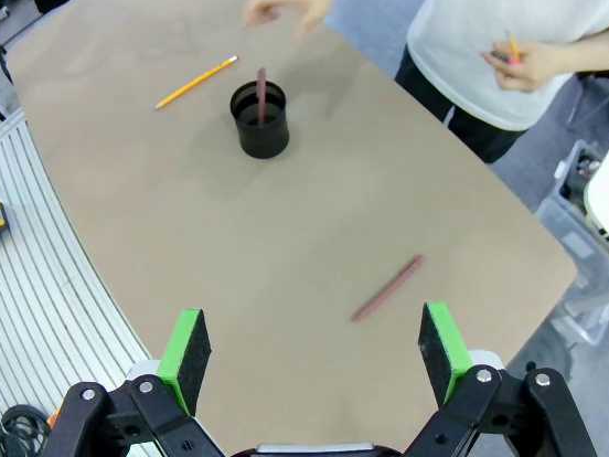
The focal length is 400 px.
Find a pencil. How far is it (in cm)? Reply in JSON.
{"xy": [419, 258], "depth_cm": 57.4}
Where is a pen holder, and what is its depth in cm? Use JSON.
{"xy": [265, 141], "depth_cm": 59.6}
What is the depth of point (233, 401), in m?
0.51
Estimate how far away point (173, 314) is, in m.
0.55
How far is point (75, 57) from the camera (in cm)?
73.9
